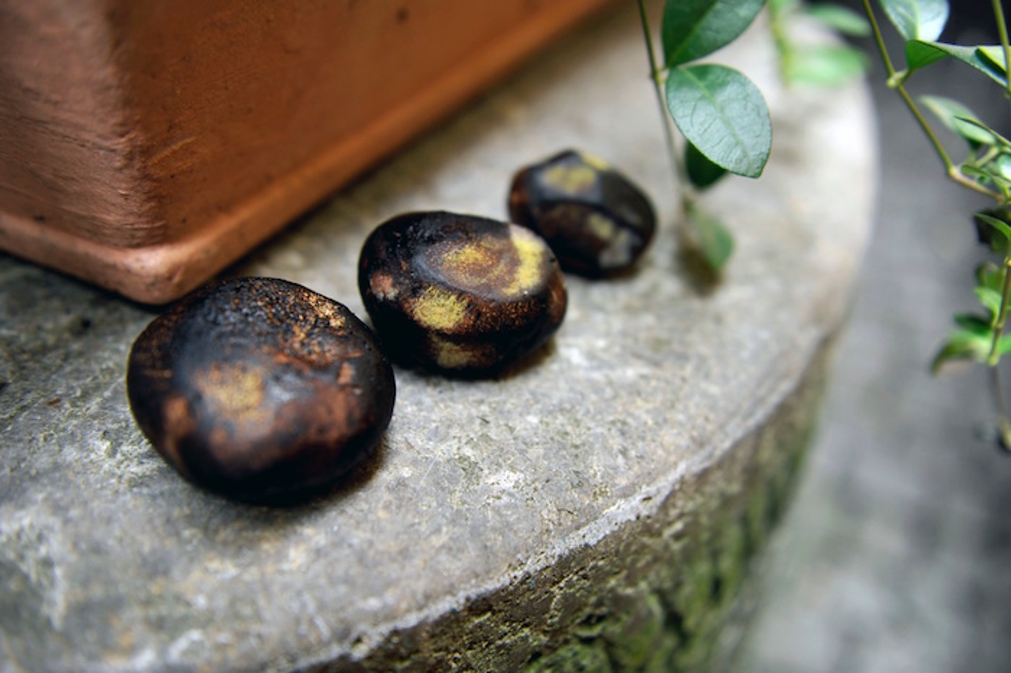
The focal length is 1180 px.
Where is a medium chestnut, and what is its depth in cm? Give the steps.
Location: (460, 292)
Edge pixels: (358, 273), (563, 311)
Apparent span = sqrt((563 - 358)^2 + (311 - 273)^2) = 208 px
Real span ≈ 3.0 cm
Depth = focal length * real span / apparent span = 1180 * 3.0 / 208 = 17.0 cm
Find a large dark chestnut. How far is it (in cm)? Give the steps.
Location: (260, 387)
Edge pixels: (127, 373), (390, 405)
Apparent span = sqrt((390 - 127)^2 + (405 - 373)^2) = 265 px
Real span ≈ 3.3 cm
Depth = focal length * real span / apparent span = 1180 * 3.3 / 265 = 14.7 cm
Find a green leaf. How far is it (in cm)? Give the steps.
Location: (721, 116)
Edge pixels: (678, 68), (764, 166)
Apparent span = sqrt((764 - 678)^2 + (166 - 68)^2) = 130 px
Real span ≈ 1.9 cm
Depth = focal length * real span / apparent span = 1180 * 1.9 / 130 = 17.2 cm
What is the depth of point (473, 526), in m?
0.155
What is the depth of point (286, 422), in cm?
14.3
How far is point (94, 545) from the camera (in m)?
0.146
